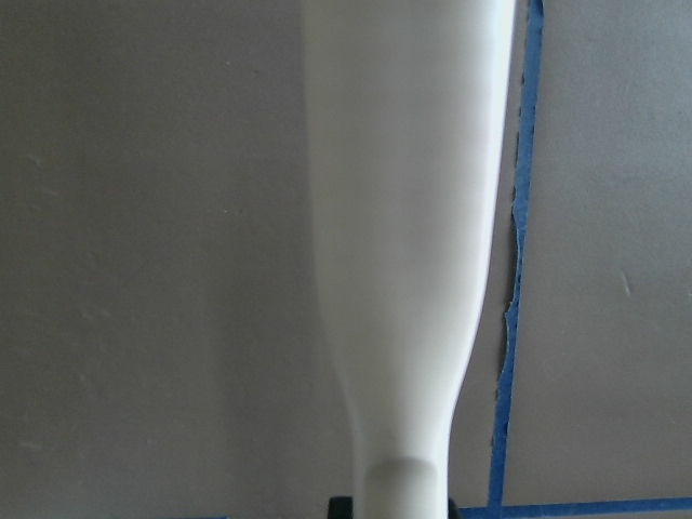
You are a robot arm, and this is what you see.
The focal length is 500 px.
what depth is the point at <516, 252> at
32.0 cm
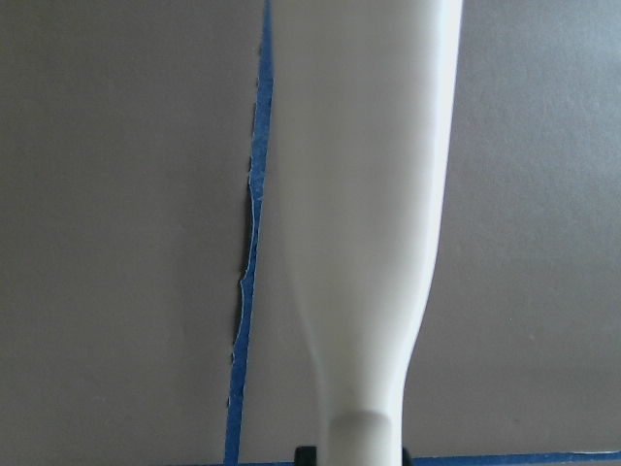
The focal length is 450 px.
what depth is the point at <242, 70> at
27.3 cm
